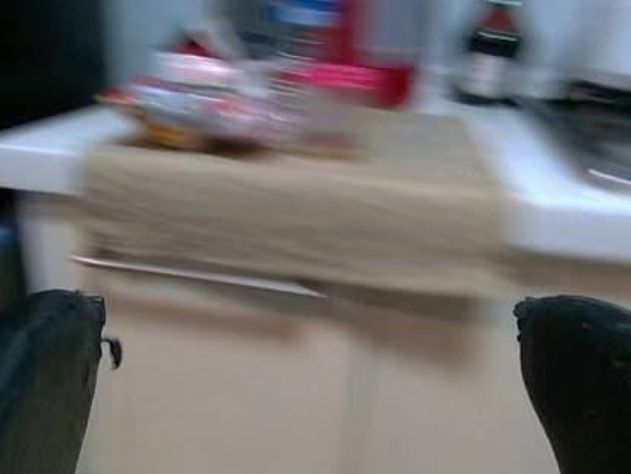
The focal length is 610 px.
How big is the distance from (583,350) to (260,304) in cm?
38.2

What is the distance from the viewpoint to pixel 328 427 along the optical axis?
1.624ft

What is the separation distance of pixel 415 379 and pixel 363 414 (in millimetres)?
53

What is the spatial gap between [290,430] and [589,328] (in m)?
0.446

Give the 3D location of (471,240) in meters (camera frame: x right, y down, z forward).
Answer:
(0.097, 0.003, 0.401)

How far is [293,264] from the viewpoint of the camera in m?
0.427

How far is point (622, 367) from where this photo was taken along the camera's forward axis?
0.076m

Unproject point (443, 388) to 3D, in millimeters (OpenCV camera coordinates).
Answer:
(93, 111, 464)

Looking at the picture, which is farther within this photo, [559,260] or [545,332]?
[559,260]

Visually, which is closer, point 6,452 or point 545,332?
point 6,452

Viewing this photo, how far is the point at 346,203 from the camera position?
0.408 metres

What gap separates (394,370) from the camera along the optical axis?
0.466 m

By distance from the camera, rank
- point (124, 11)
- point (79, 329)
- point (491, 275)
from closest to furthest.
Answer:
point (79, 329), point (491, 275), point (124, 11)

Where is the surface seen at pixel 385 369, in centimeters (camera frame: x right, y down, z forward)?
(5.1, 9.8, 46.7)

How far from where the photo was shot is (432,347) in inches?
17.88

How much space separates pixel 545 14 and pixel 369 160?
488 millimetres

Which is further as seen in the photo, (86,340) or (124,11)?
(124,11)

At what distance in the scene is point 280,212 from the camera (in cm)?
41.7

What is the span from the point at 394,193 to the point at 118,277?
21.8cm

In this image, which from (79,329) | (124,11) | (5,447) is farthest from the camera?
(124,11)

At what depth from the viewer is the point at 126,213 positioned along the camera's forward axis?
0.439m

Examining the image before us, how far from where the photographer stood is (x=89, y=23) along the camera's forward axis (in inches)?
32.89

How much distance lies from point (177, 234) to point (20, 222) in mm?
140
